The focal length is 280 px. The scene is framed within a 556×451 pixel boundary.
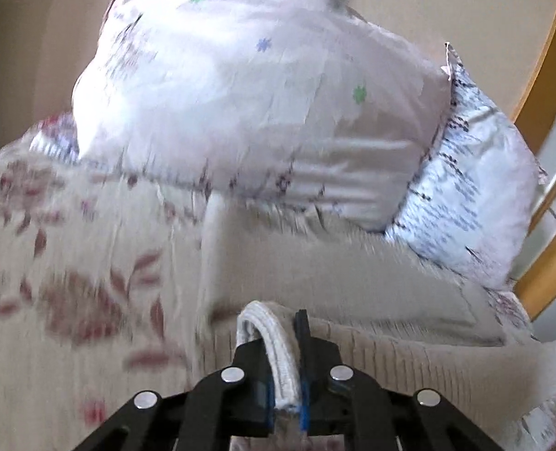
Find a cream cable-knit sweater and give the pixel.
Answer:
(357, 290)

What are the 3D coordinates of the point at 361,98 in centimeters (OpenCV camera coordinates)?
(10.9, -17.0, 33.8)

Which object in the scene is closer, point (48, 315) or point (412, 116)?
point (48, 315)

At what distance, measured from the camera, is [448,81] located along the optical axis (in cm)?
39.3

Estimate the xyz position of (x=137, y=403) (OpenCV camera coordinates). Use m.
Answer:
(-0.040, 0.048, 0.059)

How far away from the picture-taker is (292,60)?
298 millimetres

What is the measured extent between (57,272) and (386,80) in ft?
1.468

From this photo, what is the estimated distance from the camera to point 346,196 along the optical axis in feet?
1.343

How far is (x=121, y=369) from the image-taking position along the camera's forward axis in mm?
160

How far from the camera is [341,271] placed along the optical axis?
34.8cm

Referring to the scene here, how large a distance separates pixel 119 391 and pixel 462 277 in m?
0.599

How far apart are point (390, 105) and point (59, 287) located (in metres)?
0.446

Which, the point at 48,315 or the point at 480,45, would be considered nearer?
the point at 48,315

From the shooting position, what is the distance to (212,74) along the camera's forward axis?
0.291 metres

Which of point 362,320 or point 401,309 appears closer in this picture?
point 362,320

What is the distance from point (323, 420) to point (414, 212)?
18.30 inches

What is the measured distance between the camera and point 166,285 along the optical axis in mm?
238

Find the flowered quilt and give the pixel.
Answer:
(35, 299)

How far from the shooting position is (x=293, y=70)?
30.2 cm
